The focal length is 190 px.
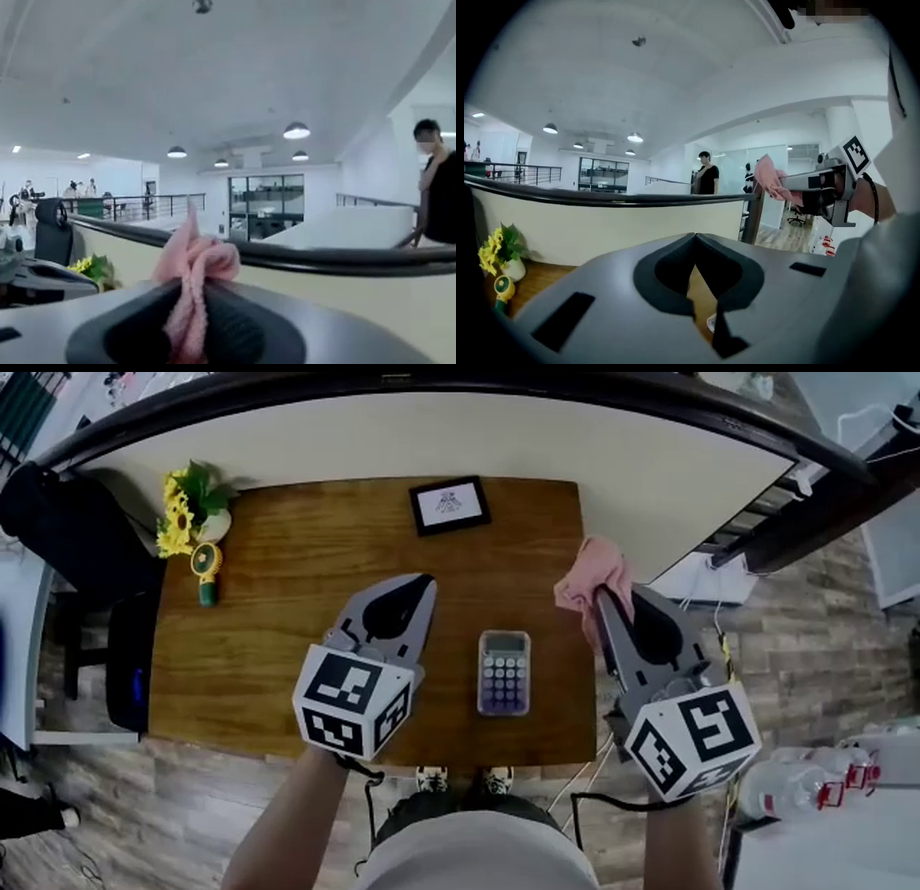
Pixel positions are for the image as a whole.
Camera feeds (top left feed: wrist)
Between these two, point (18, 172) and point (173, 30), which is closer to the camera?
point (173, 30)

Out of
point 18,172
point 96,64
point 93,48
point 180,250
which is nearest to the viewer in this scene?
point 180,250

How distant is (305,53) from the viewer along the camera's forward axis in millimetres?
2846

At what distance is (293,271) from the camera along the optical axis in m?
0.450

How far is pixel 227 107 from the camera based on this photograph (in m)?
4.392

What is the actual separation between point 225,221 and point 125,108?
5.536 meters

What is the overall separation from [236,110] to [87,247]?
4.448m

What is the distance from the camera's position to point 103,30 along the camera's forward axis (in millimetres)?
1914

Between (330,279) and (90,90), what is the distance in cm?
465.7

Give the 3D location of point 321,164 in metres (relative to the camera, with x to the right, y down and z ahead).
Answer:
(3.241, -0.575, 6.319)

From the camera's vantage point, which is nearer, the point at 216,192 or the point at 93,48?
the point at 93,48

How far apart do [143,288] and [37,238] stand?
4.726 feet

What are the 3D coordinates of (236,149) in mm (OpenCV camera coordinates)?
(296, -1146, 6554)

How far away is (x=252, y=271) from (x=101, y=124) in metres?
4.697

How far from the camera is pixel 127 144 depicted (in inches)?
179.96

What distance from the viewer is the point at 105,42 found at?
2.135m

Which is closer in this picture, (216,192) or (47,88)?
(47,88)

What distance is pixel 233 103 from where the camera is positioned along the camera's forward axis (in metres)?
4.252

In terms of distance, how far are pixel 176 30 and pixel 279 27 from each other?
59.63 inches

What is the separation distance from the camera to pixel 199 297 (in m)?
0.088

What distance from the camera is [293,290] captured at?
0.440 metres

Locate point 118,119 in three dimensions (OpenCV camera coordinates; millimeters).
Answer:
(-2643, -1574, 3967)

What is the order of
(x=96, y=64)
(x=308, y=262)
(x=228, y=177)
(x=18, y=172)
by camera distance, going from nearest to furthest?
(x=308, y=262)
(x=96, y=64)
(x=18, y=172)
(x=228, y=177)
